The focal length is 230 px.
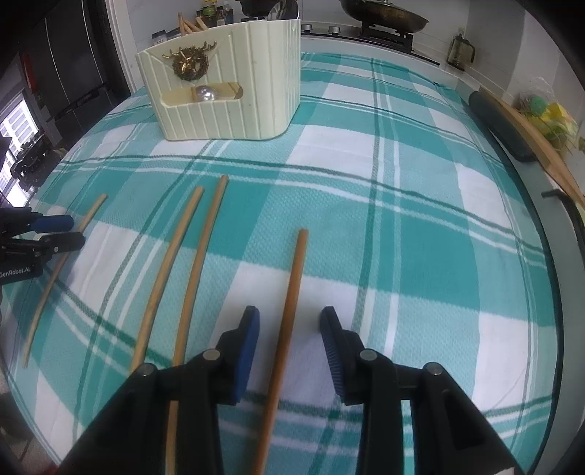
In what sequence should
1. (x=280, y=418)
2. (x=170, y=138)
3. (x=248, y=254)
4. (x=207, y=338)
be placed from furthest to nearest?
(x=170, y=138)
(x=248, y=254)
(x=207, y=338)
(x=280, y=418)

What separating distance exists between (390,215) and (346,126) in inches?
5.01

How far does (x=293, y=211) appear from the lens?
0.517 ft

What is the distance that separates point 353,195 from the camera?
6.48 inches

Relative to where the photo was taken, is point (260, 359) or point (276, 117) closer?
point (260, 359)

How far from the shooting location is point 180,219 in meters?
0.15

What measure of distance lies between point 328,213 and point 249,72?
135 mm

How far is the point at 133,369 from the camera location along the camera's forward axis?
0.333ft

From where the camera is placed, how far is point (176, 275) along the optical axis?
0.442 ft

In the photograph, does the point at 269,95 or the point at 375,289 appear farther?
the point at 269,95

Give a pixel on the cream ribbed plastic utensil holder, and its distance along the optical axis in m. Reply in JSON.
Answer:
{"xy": [234, 91], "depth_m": 0.155}

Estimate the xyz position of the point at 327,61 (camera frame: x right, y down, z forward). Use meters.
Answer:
(0.091, -0.446, 0.375)

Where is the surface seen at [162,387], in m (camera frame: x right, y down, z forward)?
(-0.047, 0.050, 0.063)

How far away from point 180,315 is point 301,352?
0.07 metres

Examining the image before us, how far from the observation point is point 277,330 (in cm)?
11.9

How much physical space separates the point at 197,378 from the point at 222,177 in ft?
0.50

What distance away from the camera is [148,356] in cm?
10.8

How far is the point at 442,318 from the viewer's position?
0.12 metres
